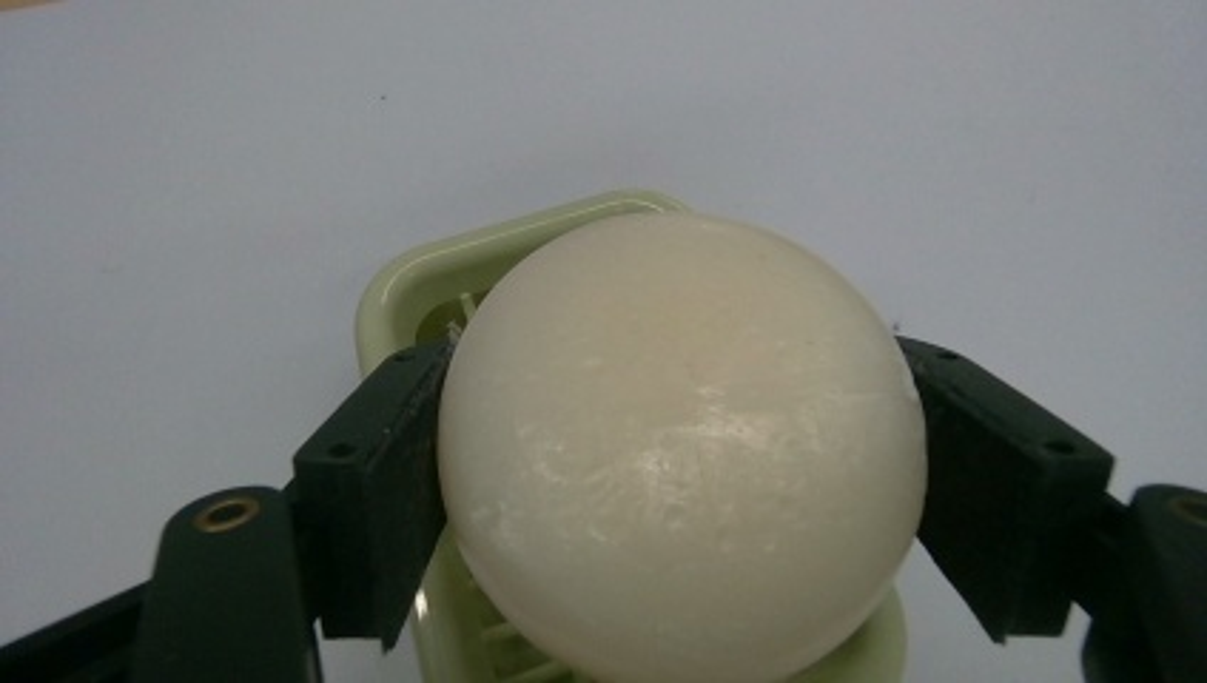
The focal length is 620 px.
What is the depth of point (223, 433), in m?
0.159
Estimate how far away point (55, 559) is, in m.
0.145
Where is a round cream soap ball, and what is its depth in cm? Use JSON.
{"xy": [684, 439], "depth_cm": 7.0}
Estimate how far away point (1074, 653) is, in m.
0.123
